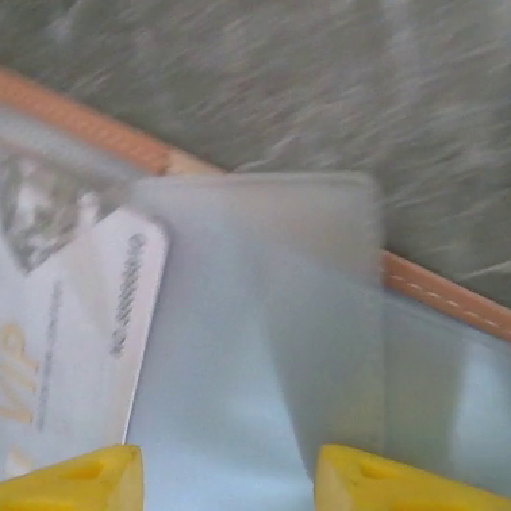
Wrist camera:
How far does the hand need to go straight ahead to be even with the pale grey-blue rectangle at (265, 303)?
1.1cm.

